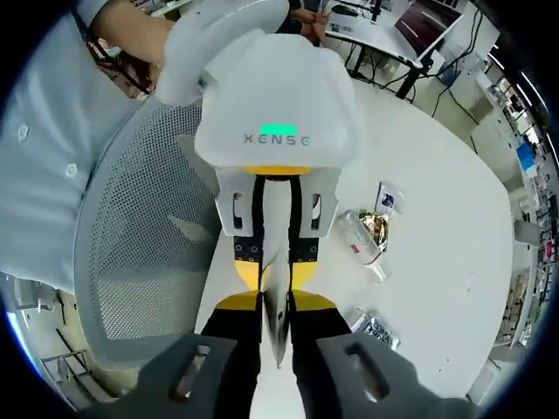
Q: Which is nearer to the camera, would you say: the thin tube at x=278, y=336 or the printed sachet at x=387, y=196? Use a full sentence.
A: Between the printed sachet at x=387, y=196 and the thin tube at x=278, y=336, the nearer to the camera turns out to be the thin tube.
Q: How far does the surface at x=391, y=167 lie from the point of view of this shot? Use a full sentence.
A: The depth of the surface at x=391, y=167 is 30.0cm.
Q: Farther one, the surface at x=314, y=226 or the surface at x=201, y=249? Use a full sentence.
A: Out of the surface at x=314, y=226 and the surface at x=201, y=249, the one further from the camera is the surface at x=201, y=249.
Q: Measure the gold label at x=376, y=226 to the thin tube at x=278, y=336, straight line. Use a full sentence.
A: From the gold label at x=376, y=226 to the thin tube at x=278, y=336 it is 24.4cm.
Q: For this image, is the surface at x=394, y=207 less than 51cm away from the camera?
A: yes
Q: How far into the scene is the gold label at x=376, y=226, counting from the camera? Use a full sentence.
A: The distance between the lens and the gold label at x=376, y=226 is 26.6cm.
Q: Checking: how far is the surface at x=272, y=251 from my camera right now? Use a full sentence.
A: The estimated depth of the surface at x=272, y=251 from the camera is 25.8cm.
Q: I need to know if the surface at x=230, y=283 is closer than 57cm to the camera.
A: yes
